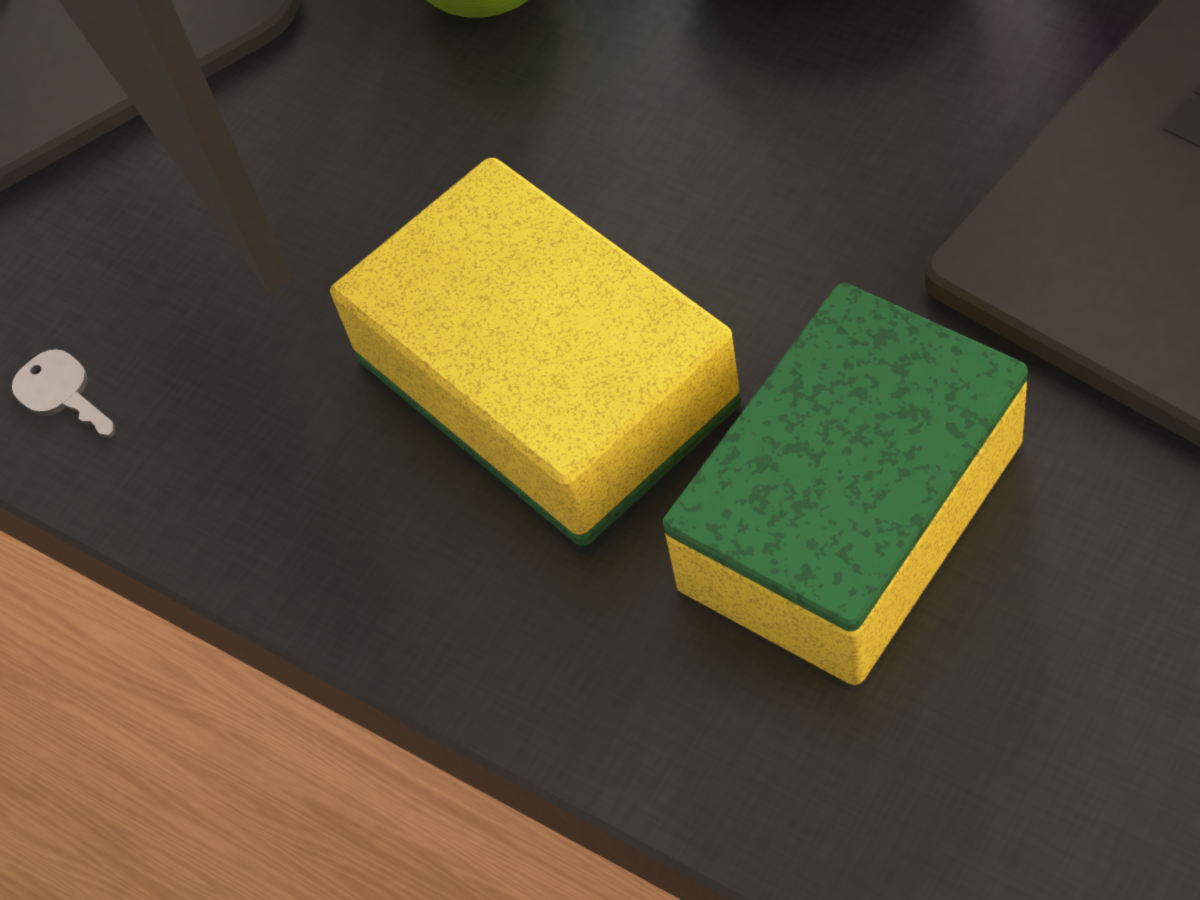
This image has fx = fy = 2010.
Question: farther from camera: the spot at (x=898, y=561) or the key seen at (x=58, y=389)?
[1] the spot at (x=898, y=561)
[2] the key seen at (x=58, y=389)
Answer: 2

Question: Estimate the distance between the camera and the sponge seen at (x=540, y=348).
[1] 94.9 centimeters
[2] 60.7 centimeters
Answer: 2

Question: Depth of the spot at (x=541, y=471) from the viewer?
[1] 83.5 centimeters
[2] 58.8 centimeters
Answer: 2

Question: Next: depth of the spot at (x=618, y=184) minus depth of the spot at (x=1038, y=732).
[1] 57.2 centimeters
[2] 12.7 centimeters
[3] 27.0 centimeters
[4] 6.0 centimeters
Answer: 2

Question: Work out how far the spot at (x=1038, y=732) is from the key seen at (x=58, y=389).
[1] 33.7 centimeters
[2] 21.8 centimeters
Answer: 1

